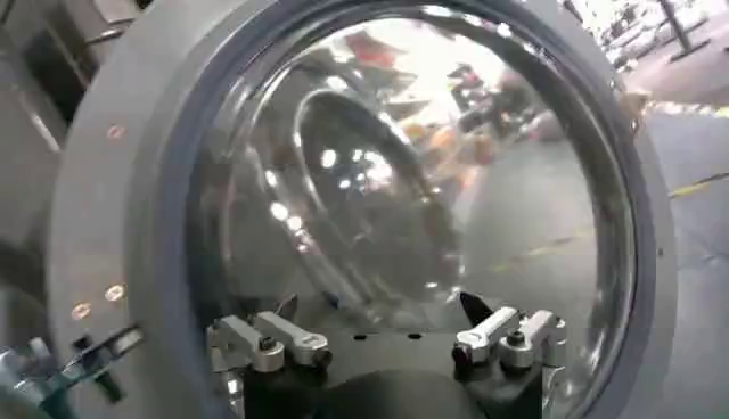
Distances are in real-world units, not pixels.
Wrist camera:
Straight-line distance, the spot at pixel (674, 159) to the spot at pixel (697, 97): 1.15 m.
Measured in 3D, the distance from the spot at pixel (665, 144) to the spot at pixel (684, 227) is 1.06 m.
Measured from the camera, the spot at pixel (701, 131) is 1.80 m away.
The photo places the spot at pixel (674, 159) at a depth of 1.67 m.
